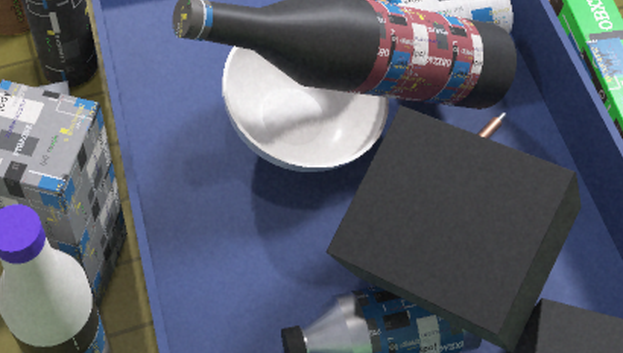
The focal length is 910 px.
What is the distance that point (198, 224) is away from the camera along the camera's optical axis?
2.549ft

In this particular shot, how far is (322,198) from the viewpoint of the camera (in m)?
0.799

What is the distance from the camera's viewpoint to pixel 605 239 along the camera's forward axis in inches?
31.54

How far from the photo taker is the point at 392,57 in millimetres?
711

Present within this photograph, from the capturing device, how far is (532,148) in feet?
2.762

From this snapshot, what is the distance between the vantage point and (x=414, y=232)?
24.78 inches

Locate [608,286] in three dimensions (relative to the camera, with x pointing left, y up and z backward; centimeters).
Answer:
(-24.4, -9.0, -77.9)

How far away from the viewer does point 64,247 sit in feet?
2.090

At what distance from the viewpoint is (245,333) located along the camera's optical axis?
733mm

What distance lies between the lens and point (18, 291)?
0.554 metres

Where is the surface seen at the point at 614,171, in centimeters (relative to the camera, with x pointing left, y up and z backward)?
(-24.8, 0.5, -77.5)

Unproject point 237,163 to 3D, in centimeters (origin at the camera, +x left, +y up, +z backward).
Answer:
(6.6, 1.1, -81.0)
